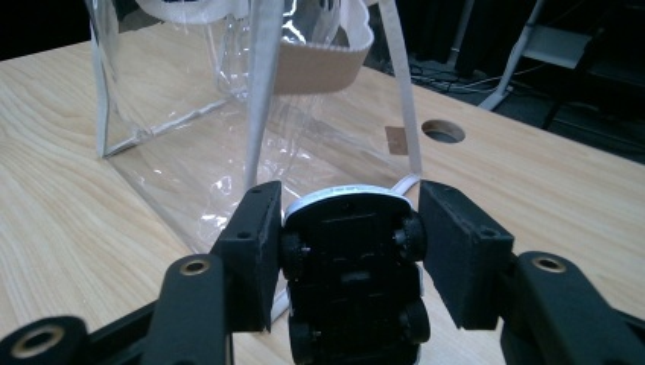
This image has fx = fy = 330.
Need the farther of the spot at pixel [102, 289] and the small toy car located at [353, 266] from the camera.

the spot at pixel [102, 289]

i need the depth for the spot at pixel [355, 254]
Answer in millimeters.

93 mm

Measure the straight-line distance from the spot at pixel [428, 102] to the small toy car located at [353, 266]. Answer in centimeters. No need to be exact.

38 cm

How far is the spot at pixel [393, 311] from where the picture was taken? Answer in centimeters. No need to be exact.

9 cm

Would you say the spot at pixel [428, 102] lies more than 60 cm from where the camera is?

nope

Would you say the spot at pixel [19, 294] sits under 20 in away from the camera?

yep

